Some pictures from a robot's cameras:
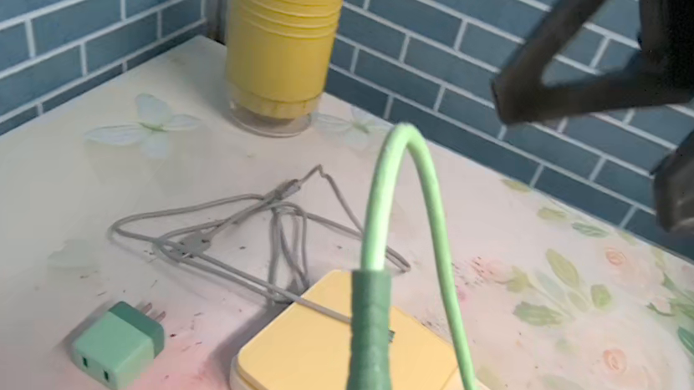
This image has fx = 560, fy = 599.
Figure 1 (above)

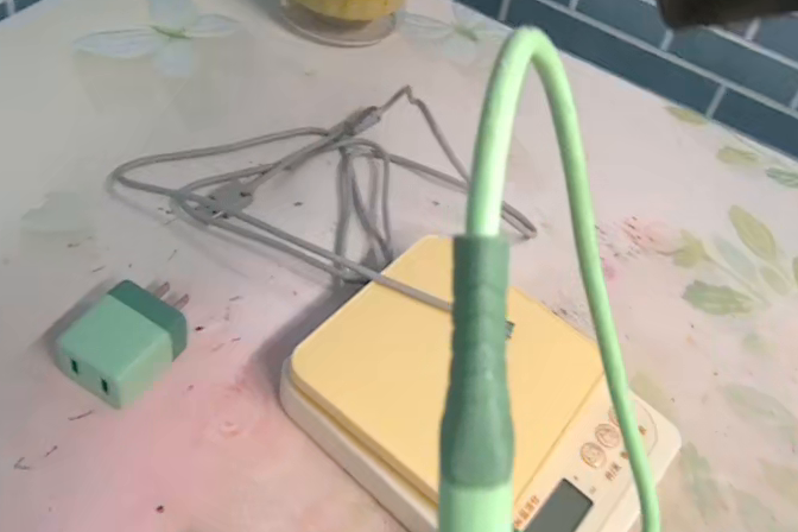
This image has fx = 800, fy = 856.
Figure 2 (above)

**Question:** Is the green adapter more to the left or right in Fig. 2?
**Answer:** Left

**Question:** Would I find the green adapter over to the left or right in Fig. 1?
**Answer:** Left

